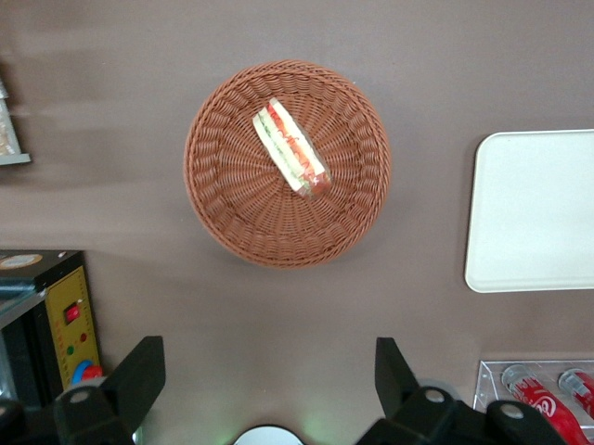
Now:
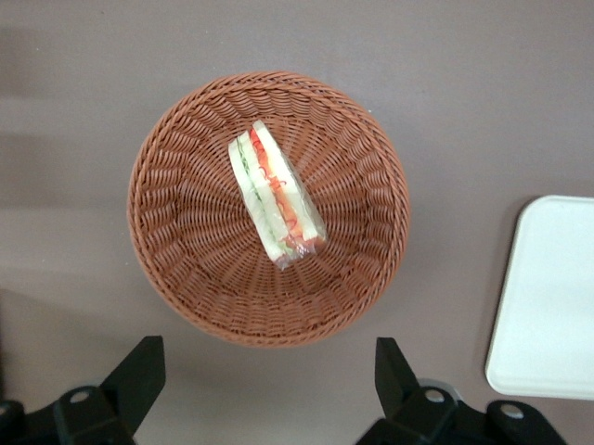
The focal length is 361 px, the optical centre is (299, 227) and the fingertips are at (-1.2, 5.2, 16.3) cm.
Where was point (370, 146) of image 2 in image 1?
[356, 108]
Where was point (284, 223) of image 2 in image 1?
[301, 165]
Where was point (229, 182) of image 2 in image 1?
[255, 147]
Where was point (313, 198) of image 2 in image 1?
[318, 152]
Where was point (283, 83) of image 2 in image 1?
[289, 68]
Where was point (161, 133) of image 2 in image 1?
[204, 114]
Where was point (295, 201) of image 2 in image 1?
[307, 150]
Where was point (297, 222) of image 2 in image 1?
[310, 163]
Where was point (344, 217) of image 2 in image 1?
[343, 165]
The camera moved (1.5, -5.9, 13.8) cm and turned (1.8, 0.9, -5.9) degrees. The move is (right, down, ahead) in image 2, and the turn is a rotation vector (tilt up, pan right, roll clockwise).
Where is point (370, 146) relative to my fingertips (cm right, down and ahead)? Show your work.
Same point in image 1: (356, 108)
Lens distortion: small, but the parallax is too slight for a reliable depth
Estimated depth ≈ 35.8 cm
Right of the camera = (x − centre x) × depth / focal length = (370 − 299) × 35.8 / 361 = 7.0 cm
Down from the camera = (y − centre y) × depth / focal length = (146 − 227) × 35.8 / 361 = -8.0 cm
From the fingertips = (right, down, depth) − fingertips = (7.0, -8.0, 35.8) − (-1.2, 5.2, 16.3) = (8.2, -13.2, 19.5) cm
Is that point where the fingertips would close? no
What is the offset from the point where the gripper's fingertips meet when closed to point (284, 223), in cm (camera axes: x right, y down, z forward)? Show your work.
Same point in image 1: (301, 165)
Lens distortion: small
Without the rotation = (301, 165) rotated by (-1.8, -0.9, 5.9) degrees = (301, 177)
Shift in y = 177 − 223 = -46 px
Pixels from centre = 177 − 227 = -50 px
Depth = (focal length × move down − pixels from centre × move ahead) / shift = (361 × (-5.9) − (-50) × 13.8) / (-46) = (-2129.9 − (-690)) / (-46) = -1439.9 / (-46) = 31.3 cm
Right of the camera = (x − centre x) × depth / focal length = (284 − 299) × 31.3 / 361 = -1.3 cm
Down from the camera = (y − centre y) × depth / focal length = (223 − 227) × 31.3 / 361 = -0.3 cm
From the fingertips = (right, down, depth) − fingertips = (-1.3, -0.3, 31.3) − (-1.2, 5.2, 16.3) = (-0.1, -5.5, 15.0) cm
Is that point where the fingertips would close? no
